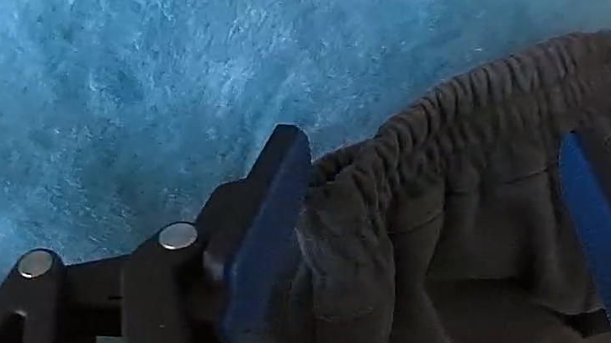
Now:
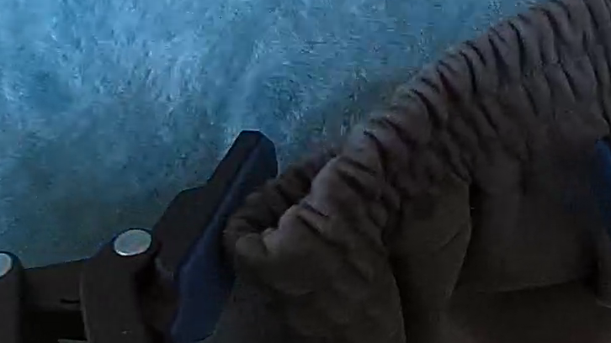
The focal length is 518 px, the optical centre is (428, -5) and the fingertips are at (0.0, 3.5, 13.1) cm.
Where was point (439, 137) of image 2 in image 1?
[429, 141]
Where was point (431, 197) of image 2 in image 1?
[418, 187]
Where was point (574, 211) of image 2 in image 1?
[517, 216]
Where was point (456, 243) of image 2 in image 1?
[433, 225]
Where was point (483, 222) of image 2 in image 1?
[452, 215]
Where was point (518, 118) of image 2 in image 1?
[481, 137]
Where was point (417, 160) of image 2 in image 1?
[415, 155]
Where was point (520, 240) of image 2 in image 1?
[477, 233]
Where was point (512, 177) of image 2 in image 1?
[474, 182]
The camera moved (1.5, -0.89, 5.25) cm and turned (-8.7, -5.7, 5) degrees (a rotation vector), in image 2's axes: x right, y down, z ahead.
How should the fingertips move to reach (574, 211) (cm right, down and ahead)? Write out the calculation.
Match in image 1: (517, 216)
Lens distortion: large, but it has little effect on this depth
With the camera's turn undone = (517, 216) rotated by (8.7, 5.7, -5) degrees = (581, 122)
Parallax in y = 122 - 211 = -89 px
Pixels from centre = 122 - (-5) = 127 px
Depth = (focal length × move down - pixels from centre × move ahead) / parallax = (518 × (-0.89) - 127 × 5.25) / (-89) = (-461.02 - 666.75) / (-89) = -1127.77 / (-89) = 12.7 cm
Right of the camera ≈ 3.9 cm
Down from the camera ≈ 5.8 cm
Offset = (right, down, depth) - fingertips = (3.9, 5.8, 12.7) - (0.0, 3.5, 13.1) = (3.9, 2.3, -0.4) cm
Is that point where the fingertips would close? no
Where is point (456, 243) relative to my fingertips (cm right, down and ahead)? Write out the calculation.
Match in image 1: (433, 225)
Lens distortion: large, but it has little effect on this depth
With the camera's turn undone = (433, 225) rotated by (8.7, 5.7, -5) degrees = (499, 134)
Parallax in y = 134 - 243 = -109 px
Pixels from centre = 134 - (-5) = 139 px
Depth = (focal length × move down - pixels from centre × move ahead) / parallax = (518 × (-0.89) - 139 × 5.25) / (-109) = (-461.02 - 729.75) / (-109) = -1190.77 / (-109) = 10.9 cm
Right of the camera ≈ 0.6 cm
Down from the camera ≈ 5.7 cm
Offset = (right, down, depth) - fingertips = (0.6, 5.7, 10.9) - (0.0, 3.5, 13.1) = (0.6, 2.2, -2.2) cm
Is that point where the fingertips would close? maybe
